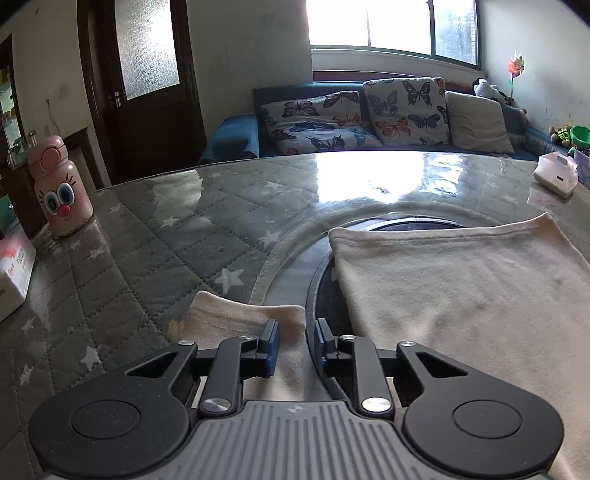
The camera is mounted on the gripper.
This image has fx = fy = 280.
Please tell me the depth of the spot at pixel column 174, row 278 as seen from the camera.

221 mm or so.

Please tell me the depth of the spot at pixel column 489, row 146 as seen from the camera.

1487 mm or so.

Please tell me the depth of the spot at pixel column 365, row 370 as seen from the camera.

76 mm or so.

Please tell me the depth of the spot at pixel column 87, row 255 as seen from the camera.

263 mm or so.

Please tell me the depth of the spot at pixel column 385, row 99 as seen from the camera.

1453 mm or so.

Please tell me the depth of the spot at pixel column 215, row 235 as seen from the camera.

266 mm or so.

